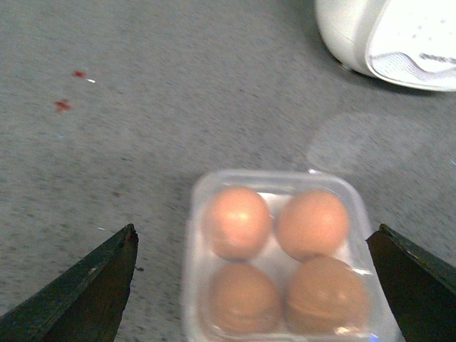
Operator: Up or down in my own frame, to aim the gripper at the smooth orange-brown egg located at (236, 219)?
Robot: Down
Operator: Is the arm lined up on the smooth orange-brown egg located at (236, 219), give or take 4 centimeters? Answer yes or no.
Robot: Yes
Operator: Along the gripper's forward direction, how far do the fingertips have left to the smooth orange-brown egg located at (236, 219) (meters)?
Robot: Roughly 0.038 meters
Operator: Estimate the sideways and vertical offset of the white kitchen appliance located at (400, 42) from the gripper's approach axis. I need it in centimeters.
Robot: Right 15.8 centimeters, then up 4.5 centimeters
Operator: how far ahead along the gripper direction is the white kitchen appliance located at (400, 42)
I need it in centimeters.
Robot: Roughly 22.1 centimeters
